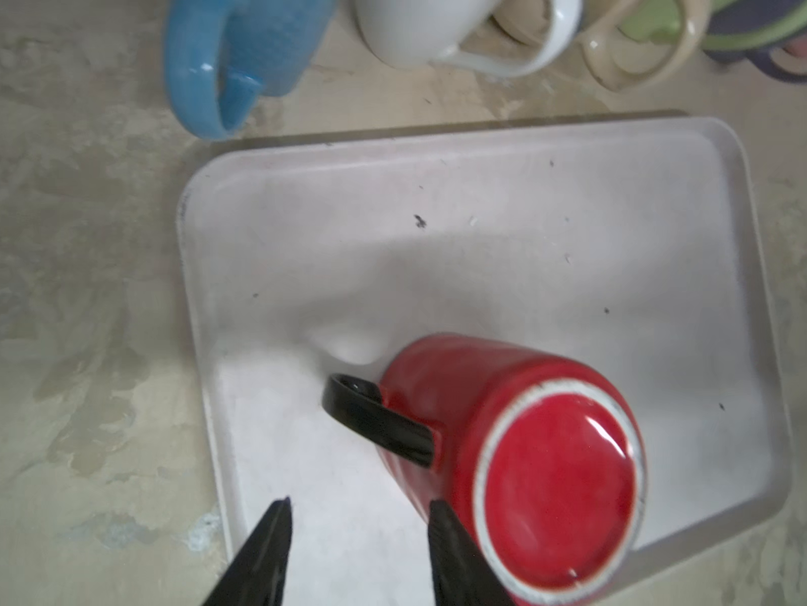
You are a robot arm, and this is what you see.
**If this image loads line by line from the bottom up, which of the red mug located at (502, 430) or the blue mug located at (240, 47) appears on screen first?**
the red mug

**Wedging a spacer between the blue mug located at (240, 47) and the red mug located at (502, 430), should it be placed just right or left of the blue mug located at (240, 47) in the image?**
right

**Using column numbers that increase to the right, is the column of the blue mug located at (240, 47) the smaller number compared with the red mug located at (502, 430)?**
yes

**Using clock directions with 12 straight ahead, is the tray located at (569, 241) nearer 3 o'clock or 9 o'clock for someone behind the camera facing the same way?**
3 o'clock

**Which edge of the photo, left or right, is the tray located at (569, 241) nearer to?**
right

